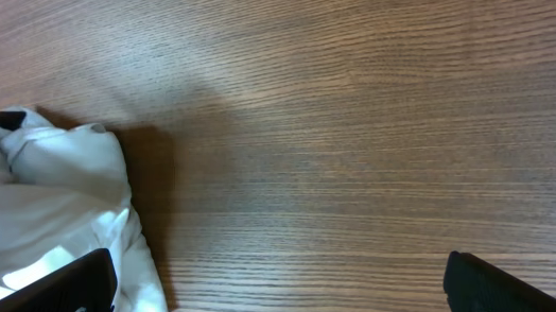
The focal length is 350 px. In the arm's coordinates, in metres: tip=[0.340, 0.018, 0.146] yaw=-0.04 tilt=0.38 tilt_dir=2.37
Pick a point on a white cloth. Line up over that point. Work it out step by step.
White cloth: at (41, 209)
Where the gripper would land: (352, 153)
Error right in the picture ≈ -0.194 m
Error up in the picture ≈ -0.036 m
Picture right, in the arm's axes = (cos(yaw), sin(yaw)) = (cos(-0.04), sin(-0.04)) = (0.999, -0.040)
Picture up, in the arm's axes = (-sin(yaw), cos(yaw)) = (0.040, 0.999)
Move = error right × picture right + error up × picture up = -0.194 × (0.999, -0.040) + (-0.036) × (0.040, 0.999) = (-0.195, -0.028) m
Target = tip + move = (0.340, 0.018) + (-0.195, -0.028) = (0.145, -0.010) m
Distance to move = √((-0.195)² + (-0.028)²) = 0.197 m
Lined up before the move (within 0.02 m)? 0.197 ≥ 0.02, so no
